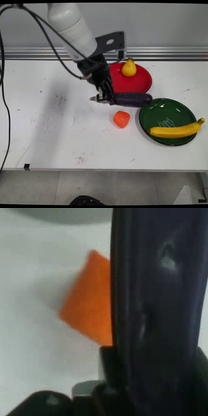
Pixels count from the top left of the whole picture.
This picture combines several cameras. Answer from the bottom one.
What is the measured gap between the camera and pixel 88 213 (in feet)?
1.178

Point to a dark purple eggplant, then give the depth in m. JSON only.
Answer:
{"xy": [170, 258], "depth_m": 0.160}

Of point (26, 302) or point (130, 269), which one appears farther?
point (26, 302)

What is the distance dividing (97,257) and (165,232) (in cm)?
16.2

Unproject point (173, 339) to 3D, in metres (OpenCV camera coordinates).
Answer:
(0.022, 0.009, 0.166)

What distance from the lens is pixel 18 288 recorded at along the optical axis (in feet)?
1.167

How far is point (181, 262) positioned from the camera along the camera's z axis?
0.527 ft

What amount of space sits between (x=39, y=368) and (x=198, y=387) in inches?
8.10

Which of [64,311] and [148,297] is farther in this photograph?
[64,311]

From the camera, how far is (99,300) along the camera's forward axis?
315mm

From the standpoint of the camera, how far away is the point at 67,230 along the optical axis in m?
0.358

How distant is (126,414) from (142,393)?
1.82 inches

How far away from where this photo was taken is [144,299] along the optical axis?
0.532 ft

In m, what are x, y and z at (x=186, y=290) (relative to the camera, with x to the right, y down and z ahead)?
(0.026, -0.007, 0.163)

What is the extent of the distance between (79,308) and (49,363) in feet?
0.184

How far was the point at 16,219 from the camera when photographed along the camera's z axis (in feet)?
1.174

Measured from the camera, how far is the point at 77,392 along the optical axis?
0.153 meters
